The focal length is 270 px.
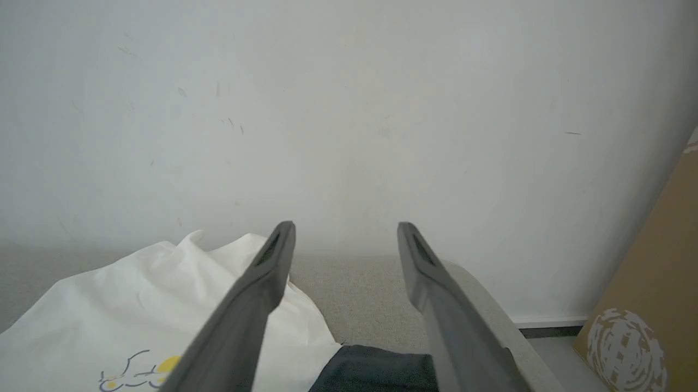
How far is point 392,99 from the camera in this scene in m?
0.474

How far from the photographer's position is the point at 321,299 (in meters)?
0.356

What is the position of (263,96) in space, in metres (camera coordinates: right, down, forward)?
(-0.145, -0.173, 0.466)

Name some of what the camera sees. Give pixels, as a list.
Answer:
- cardboard box [649, 294]

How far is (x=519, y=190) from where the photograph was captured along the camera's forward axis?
55.1 cm

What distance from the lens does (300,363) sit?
26.3cm

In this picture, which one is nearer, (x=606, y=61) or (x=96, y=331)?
(x=96, y=331)

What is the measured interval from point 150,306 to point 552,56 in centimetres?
71.1

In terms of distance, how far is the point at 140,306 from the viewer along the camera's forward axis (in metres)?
0.319

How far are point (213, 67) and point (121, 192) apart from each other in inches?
12.50

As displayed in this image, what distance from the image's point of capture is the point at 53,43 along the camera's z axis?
1.366 feet

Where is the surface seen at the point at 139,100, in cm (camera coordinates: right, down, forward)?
(-36.3, -16.6, 46.0)

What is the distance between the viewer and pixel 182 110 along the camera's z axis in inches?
18.48

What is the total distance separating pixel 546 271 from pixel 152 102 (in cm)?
91.5

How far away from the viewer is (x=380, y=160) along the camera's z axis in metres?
0.519

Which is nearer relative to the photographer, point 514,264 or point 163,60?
point 163,60

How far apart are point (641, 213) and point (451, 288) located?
0.810 meters

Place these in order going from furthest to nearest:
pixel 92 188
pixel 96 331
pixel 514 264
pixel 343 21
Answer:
1. pixel 514 264
2. pixel 92 188
3. pixel 343 21
4. pixel 96 331
